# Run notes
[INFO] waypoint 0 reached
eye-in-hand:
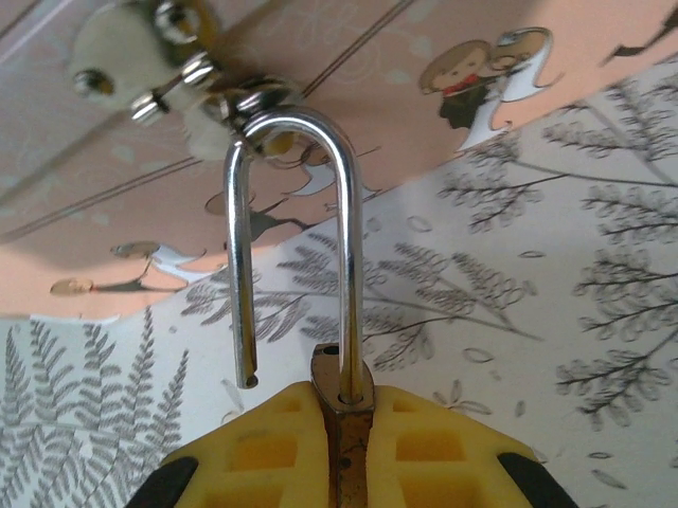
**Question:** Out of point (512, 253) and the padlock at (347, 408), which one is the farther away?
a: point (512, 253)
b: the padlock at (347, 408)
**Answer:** a

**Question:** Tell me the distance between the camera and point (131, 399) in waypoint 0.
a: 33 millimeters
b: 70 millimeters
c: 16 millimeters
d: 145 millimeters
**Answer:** d

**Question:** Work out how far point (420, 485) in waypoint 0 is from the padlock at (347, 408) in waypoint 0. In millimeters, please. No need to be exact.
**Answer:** 23 millimeters

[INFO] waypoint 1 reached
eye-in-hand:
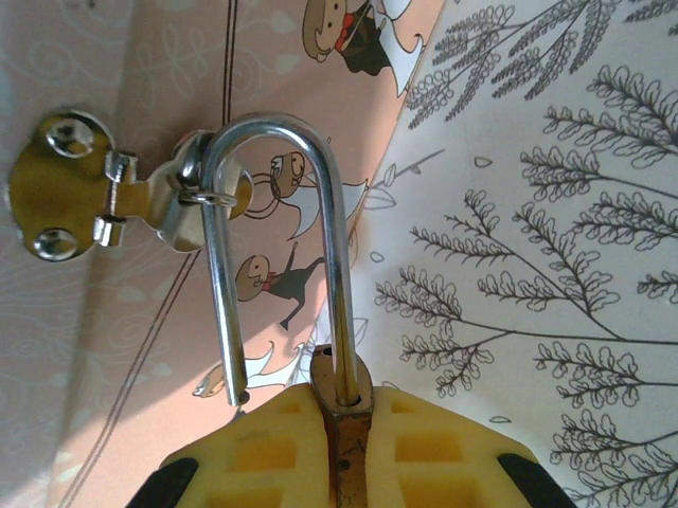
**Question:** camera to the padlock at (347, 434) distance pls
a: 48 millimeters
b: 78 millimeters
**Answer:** b

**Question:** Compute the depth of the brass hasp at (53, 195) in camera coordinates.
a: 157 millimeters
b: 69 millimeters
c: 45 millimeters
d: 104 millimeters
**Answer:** b

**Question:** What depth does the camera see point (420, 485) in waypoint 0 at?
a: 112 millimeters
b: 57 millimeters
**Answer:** b

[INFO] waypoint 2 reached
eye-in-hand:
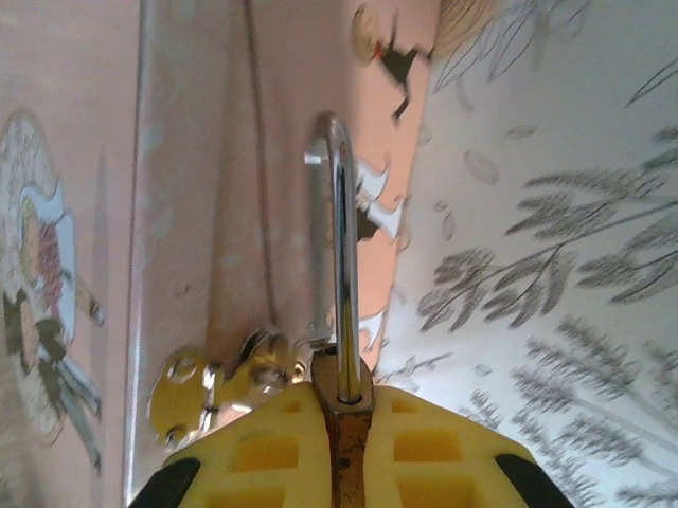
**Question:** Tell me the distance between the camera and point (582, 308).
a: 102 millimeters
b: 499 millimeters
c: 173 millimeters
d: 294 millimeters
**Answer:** a

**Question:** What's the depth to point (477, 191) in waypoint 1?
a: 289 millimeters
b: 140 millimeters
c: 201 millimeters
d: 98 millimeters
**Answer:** d

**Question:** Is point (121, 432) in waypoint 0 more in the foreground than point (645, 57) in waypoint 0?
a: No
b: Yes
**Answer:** a

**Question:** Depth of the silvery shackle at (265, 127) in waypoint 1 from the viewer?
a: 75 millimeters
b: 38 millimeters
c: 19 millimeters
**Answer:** a

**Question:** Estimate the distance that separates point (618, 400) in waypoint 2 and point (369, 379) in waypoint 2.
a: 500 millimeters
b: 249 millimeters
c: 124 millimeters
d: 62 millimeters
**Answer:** d

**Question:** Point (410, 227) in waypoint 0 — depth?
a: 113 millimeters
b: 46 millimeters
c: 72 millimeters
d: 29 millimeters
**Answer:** a

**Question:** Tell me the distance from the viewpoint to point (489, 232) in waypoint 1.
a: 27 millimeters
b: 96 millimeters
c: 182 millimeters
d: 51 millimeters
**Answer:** b

